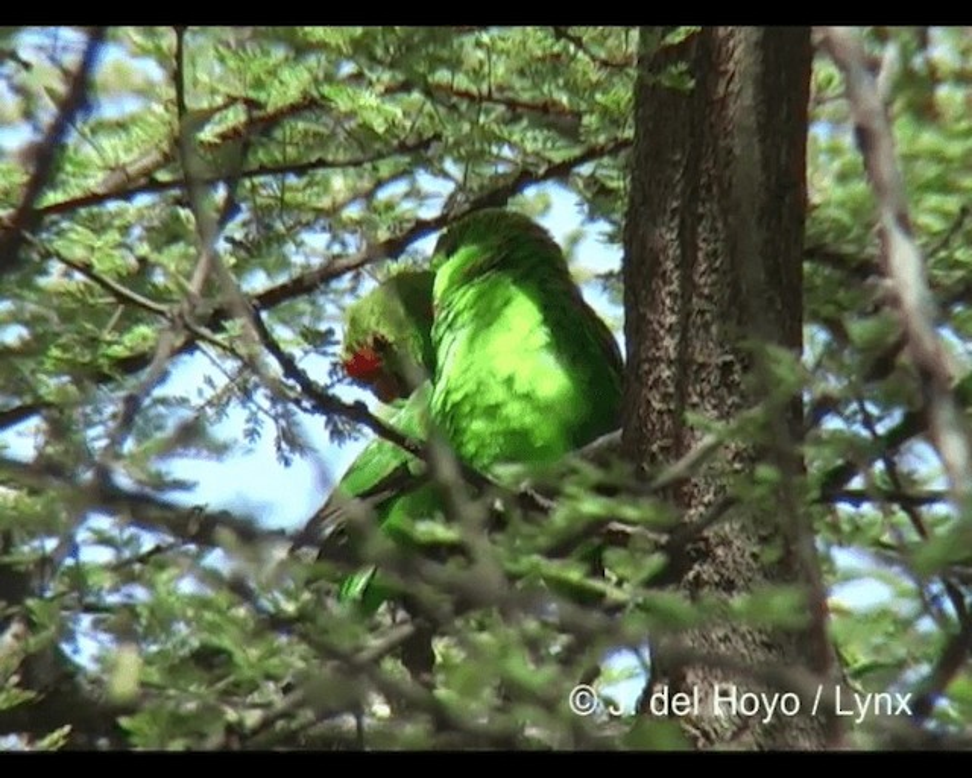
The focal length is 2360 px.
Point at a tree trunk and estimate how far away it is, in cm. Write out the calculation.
Position in the image: (710, 362)
Opposite edges: (710, 28), (740, 745)
Size in the image = √((740 - 710)² + (745 - 28)²) = 718 px
Physical size ≈ 25.3 cm
Depth = focal length × physical size / size in the image = 2360 × 25.3 / 718 = 83.2 cm
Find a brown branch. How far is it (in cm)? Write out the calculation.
Position in the image: (242, 175)
Opposite edges: (38, 208), (436, 139)
Size in the image = √((436 - 38)² + (208 - 139)²) = 404 px
Physical size ≈ 16.0 cm
Depth = focal length × physical size / size in the image = 2360 × 16.0 / 404 = 93.5 cm
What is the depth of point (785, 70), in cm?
83.6
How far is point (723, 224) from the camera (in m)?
0.834
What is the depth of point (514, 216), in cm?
99.0
